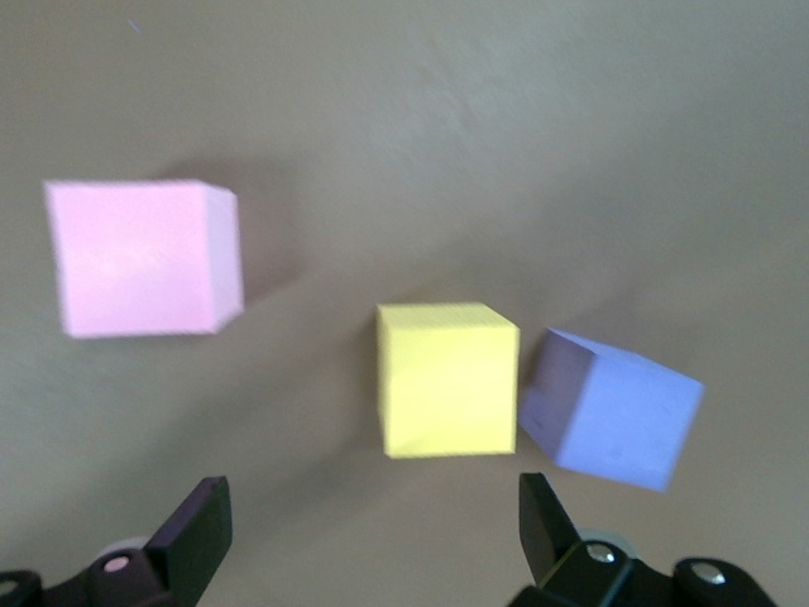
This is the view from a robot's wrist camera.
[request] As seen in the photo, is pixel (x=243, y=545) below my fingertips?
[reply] Yep.
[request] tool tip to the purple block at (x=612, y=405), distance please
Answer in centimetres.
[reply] About 13.2cm.
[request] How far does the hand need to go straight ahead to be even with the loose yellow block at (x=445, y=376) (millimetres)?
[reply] About 60mm.
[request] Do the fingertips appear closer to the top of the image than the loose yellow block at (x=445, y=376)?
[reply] Nope.
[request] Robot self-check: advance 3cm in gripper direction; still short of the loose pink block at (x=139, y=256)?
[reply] Yep.
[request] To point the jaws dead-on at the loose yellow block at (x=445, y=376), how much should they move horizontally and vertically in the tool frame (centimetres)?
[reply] Right: 2.9cm, then up: 2.1cm.
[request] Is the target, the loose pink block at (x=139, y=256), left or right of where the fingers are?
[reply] Left.
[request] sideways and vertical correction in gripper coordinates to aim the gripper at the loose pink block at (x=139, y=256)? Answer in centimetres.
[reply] Left: 9.8cm, then up: 7.5cm.
